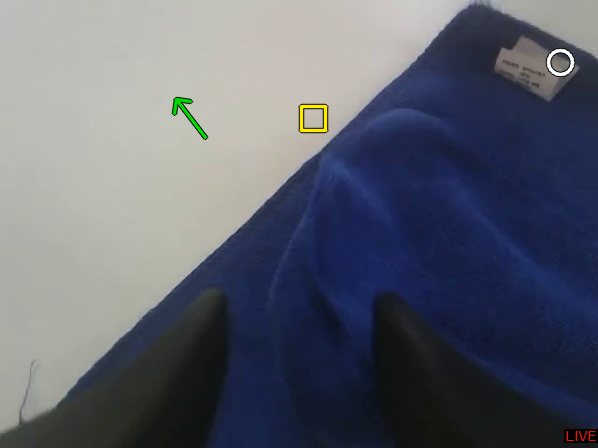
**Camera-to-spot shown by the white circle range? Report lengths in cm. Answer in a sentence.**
I'd say 18.1 cm.

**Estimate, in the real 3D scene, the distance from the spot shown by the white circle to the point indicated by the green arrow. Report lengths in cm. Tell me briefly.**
About 18.1 cm.

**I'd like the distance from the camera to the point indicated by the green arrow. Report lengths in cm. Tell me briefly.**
Roughly 24.9 cm.

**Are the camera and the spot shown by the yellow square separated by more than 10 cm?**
Yep

